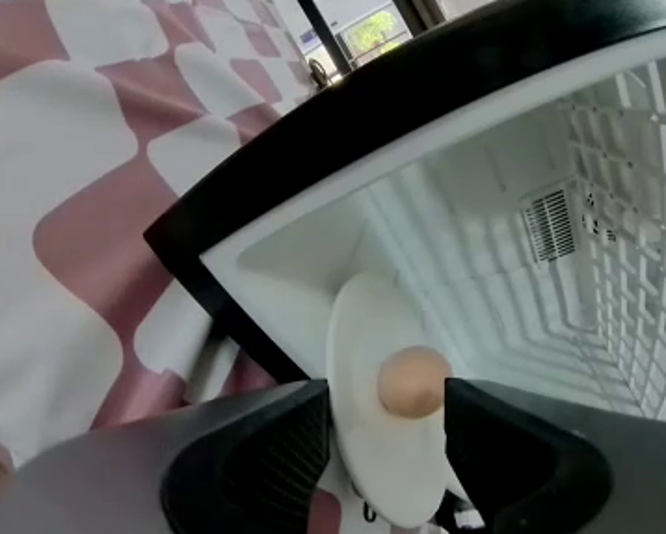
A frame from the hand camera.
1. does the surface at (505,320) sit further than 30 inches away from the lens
No.
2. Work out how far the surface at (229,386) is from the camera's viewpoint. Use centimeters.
Around 14.3 centimeters.
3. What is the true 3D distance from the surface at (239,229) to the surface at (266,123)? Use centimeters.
Around 22.2 centimeters.
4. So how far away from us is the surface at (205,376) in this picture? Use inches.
Around 5.3 inches.
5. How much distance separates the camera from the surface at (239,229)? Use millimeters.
Around 97 millimeters.
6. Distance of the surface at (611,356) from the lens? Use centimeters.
Around 23.8 centimeters.
